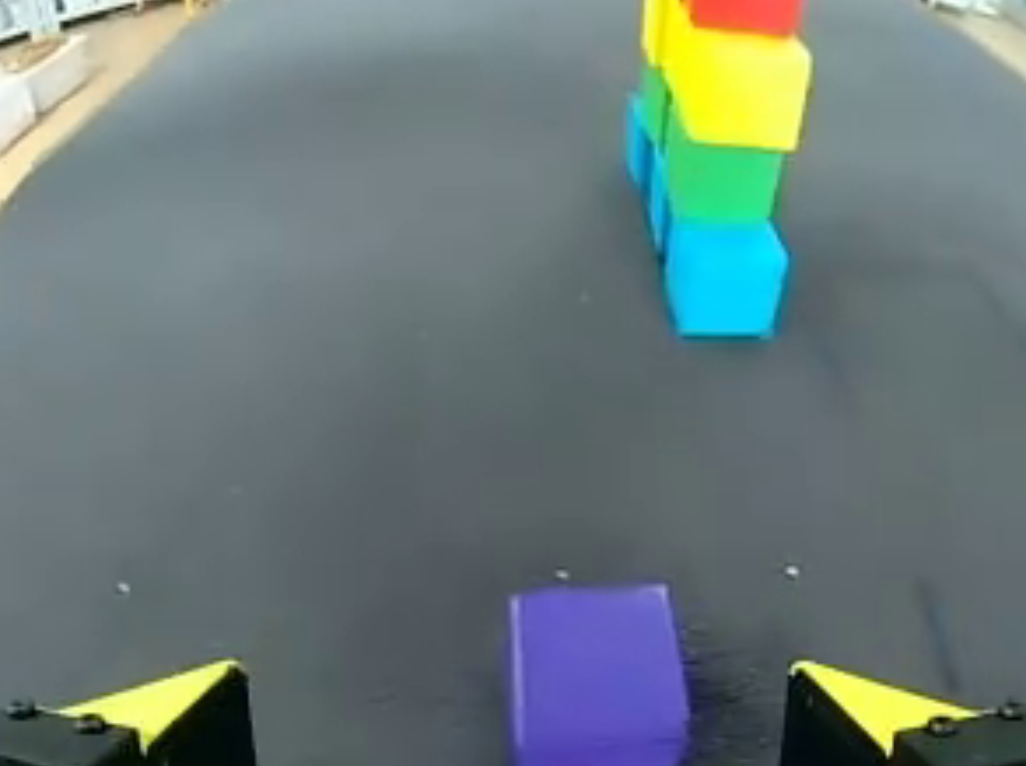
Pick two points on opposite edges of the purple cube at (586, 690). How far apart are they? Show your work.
True size ≈ 3.0 cm
Opposite edges: (509, 690), (688, 690)
Size in the image = 688 - 509 = 179 px
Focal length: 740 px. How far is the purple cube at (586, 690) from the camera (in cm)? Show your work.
Depth = focal length * true size / size in the image = 740 * 3.0 / 179 = 12.4 cm
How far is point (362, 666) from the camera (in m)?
0.15
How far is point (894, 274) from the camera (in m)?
0.25
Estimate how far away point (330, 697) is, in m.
0.14
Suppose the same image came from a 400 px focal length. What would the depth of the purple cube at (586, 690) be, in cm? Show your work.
Depth = focal length * true size / size in the image = 400 * 3.0 / 179 = 6.7 cm
